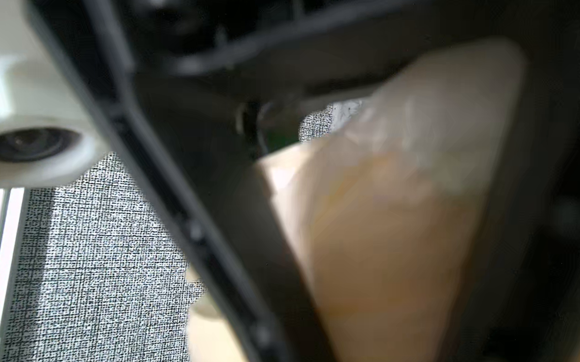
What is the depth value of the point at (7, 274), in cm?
Close to 42.3cm.

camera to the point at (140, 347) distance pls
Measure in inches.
About 20.6in from the camera.

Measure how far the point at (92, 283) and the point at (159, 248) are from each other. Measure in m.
My estimate is 0.099m.

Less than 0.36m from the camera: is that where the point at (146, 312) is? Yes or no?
No

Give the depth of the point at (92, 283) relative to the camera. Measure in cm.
49.0cm or so.

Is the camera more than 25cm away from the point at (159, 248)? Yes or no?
Yes

